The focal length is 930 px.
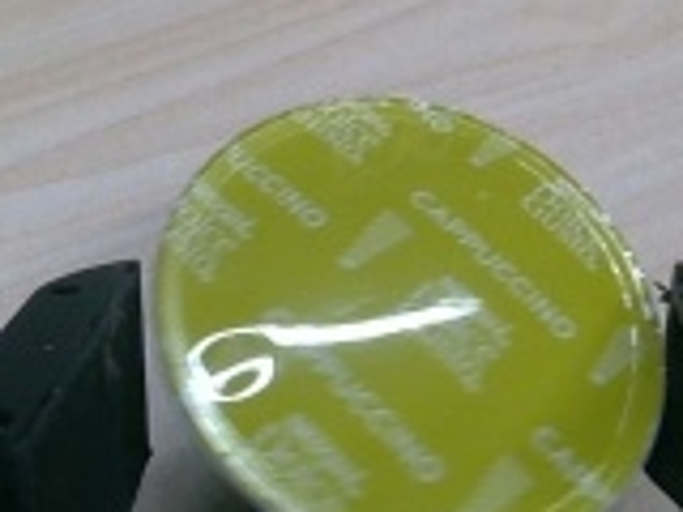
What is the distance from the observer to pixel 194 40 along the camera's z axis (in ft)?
0.496

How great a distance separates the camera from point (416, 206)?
0.086m

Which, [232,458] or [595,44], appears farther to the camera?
[595,44]

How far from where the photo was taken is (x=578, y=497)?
3.33 inches

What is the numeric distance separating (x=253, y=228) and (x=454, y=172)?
0.065ft

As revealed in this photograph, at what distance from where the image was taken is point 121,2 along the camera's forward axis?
0.504 feet

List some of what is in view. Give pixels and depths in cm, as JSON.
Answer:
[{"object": "yellow-green capsule", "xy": [403, 334], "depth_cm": 8.1}]

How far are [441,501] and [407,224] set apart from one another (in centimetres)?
2.6

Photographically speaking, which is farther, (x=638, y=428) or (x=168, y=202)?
(x=168, y=202)

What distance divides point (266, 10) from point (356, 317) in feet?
0.291

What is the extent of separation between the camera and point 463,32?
15.7cm

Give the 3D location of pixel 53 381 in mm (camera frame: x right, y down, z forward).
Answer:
(-23, 10, 73)

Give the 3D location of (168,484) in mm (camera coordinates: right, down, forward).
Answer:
(-23, 30, 119)

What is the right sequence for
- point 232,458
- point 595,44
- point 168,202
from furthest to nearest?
1. point 595,44
2. point 168,202
3. point 232,458

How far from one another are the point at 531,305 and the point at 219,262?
0.092 ft

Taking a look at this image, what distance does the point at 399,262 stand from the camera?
84 millimetres

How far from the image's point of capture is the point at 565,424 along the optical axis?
0.079m

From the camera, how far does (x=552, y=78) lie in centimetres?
15.4
